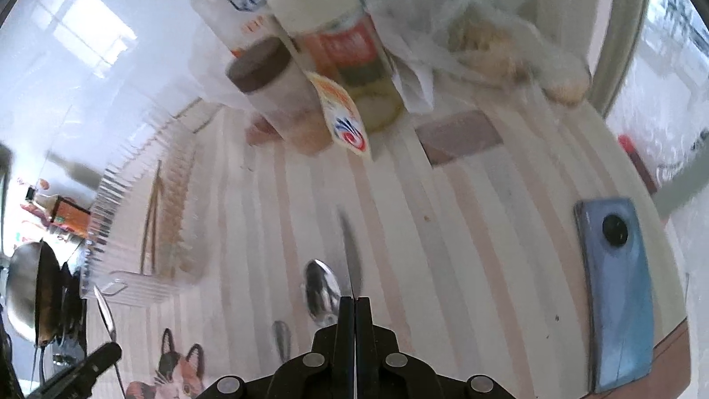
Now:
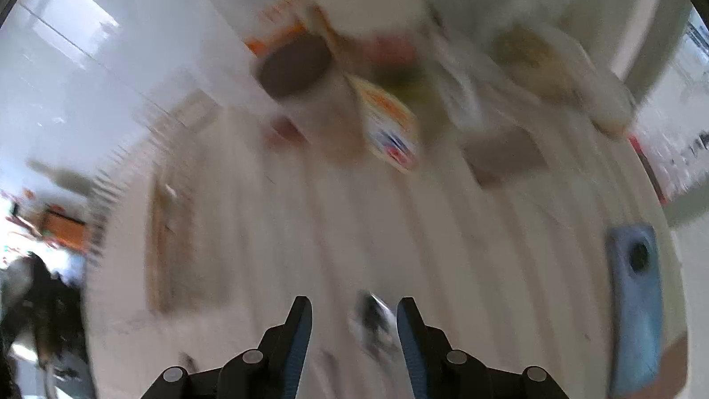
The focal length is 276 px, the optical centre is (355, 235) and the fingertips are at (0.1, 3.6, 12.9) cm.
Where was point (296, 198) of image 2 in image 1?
[267, 181]
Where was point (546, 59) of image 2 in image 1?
[495, 41]
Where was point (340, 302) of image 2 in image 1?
[296, 274]
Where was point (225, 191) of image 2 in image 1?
[212, 180]
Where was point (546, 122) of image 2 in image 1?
[504, 102]
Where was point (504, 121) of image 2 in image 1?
[462, 107]
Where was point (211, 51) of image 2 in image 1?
[199, 56]
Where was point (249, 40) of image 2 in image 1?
[235, 48]
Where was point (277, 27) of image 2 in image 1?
[256, 37]
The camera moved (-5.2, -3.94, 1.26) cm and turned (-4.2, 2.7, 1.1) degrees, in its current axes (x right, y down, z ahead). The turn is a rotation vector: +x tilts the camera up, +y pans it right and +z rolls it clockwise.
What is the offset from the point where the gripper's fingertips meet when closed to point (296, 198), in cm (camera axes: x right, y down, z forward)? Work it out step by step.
In image 1: (267, 181)
Lens distortion: too large to triangulate
Depth by eye ≈ 26.6 cm
Right of the camera ≈ -5.8 cm
Down from the camera ≈ -3.7 cm
From the fingertips = (right, down, depth) - fingertips = (-5.8, -3.7, 26.6) - (0.1, 3.6, 12.9) = (-5.9, -7.3, 13.7) cm
Between the fingers? no
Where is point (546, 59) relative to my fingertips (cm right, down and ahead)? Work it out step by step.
In image 1: (495, 41)
Lens distortion: too large to triangulate
Depth by eye ≈ 16.6 cm
Right of the camera ≈ 17.5 cm
Down from the camera ≈ -16.1 cm
From the fingertips = (right, down, depth) - fingertips = (17.5, -16.1, 16.6) - (0.1, 3.6, 12.9) = (17.4, -19.7, 3.7) cm
Between the fingers? no
